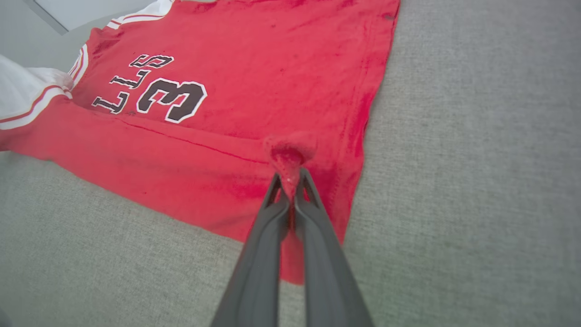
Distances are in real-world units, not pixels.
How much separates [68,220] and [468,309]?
30.0 centimetres

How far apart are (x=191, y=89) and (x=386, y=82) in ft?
0.555

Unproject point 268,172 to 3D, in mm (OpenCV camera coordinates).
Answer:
(-13, 8, 139)

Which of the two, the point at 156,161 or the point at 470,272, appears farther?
the point at 156,161

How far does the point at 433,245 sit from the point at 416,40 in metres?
0.155

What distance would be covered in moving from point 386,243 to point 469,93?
11.3 cm

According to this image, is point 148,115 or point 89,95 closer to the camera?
point 148,115

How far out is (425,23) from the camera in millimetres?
179

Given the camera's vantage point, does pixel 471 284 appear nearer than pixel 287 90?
Yes

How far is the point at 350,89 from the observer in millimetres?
161

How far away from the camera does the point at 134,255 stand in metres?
0.157

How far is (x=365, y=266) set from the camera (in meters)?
0.117

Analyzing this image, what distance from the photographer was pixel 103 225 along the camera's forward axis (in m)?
0.177

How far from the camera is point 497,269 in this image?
101 millimetres

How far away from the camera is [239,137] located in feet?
0.526

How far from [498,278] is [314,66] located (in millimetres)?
177

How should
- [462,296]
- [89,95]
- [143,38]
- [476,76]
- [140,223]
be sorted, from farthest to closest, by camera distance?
[143,38]
[89,95]
[140,223]
[476,76]
[462,296]

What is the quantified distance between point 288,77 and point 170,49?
0.172 metres

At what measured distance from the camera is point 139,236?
16.2 centimetres

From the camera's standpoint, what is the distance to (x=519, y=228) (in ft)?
0.346

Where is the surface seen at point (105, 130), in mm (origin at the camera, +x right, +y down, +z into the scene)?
(-164, -27, 194)

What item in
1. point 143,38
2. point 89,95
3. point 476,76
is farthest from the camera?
point 143,38

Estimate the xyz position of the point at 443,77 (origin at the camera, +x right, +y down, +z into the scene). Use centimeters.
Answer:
(10.8, -5.8, 15.1)
